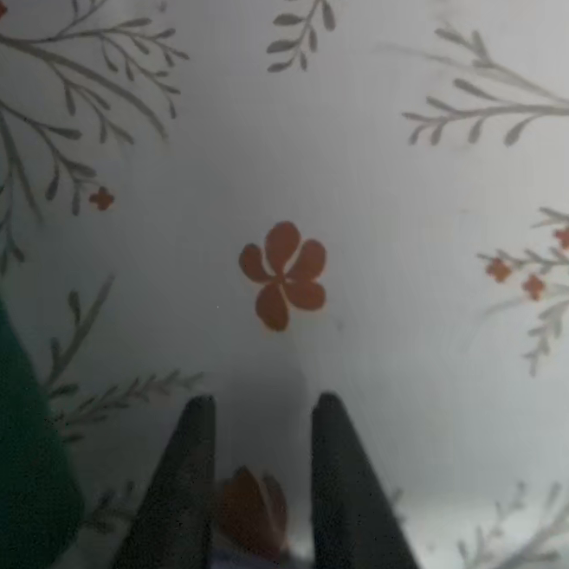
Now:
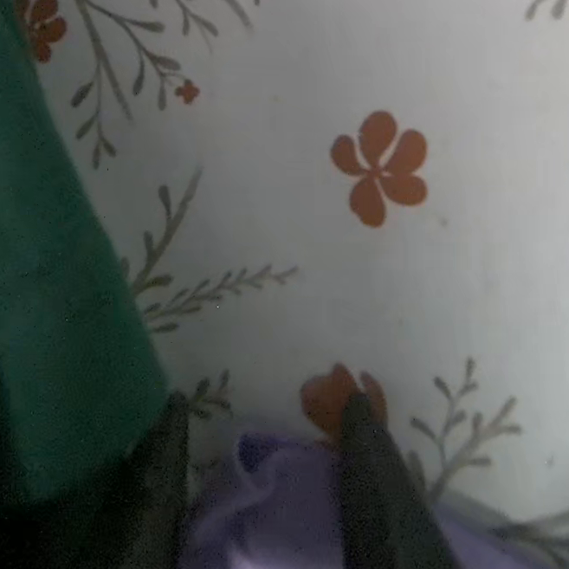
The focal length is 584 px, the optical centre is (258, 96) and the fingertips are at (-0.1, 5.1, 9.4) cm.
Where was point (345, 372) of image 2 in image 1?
[248, 476]
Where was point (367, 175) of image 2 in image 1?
[272, 282]
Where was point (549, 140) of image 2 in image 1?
[429, 251]
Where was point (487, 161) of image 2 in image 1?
[377, 269]
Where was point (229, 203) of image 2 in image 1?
[140, 309]
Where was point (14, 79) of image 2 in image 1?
out of view
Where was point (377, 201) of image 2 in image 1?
[280, 306]
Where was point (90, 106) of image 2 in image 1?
[0, 210]
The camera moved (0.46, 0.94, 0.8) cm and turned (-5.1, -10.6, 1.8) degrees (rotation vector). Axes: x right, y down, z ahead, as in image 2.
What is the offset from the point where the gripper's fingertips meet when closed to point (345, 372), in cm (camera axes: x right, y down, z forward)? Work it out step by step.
In image 1: (248, 476)
Lens distortion: small, but non-square pixels can throw off triangulation
Depth by eye: about 9.9 cm
Right of the camera: about 1.5 cm
Down from the camera: about 4.4 cm
From the fingertips = (right, down, depth) - fingertips = (1.5, 4.4, 9.9) - (-0.1, 5.1, 9.4) = (1.6, -0.7, 0.5) cm
Between the fingers? maybe
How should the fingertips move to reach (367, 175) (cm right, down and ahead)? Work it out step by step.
In image 1: (272, 282)
Lens distortion: small, but non-square pixels can throw off triangulation
Depth by eye: about 9.9 cm
Right of the camera = (x - centre x) * depth / focal length = (367 - 258) * 9.9 / 584 = 1.8 cm
Down from the camera = (y - centre y) * depth / focal length = (175 - 96) * 9.9 / 584 = 1.3 cm
From the fingertips = (right, down, depth) - fingertips = (1.8, 1.3, 9.9) - (-0.1, 5.1, 9.4) = (1.9, -3.8, 0.5) cm
Between the fingers? no
